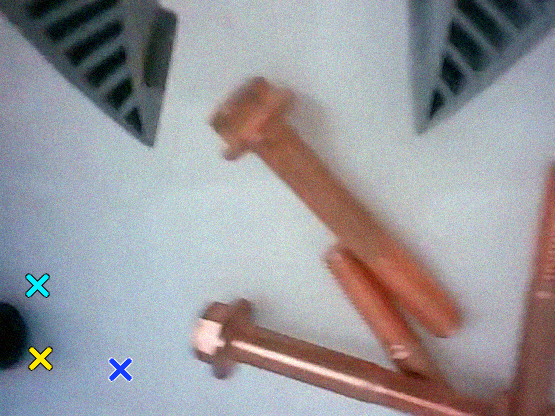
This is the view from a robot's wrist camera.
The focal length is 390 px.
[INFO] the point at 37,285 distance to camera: 18 centimeters
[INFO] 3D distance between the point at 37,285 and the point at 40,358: 3 centimeters
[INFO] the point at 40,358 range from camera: 17 centimeters
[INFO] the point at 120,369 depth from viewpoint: 17 centimeters
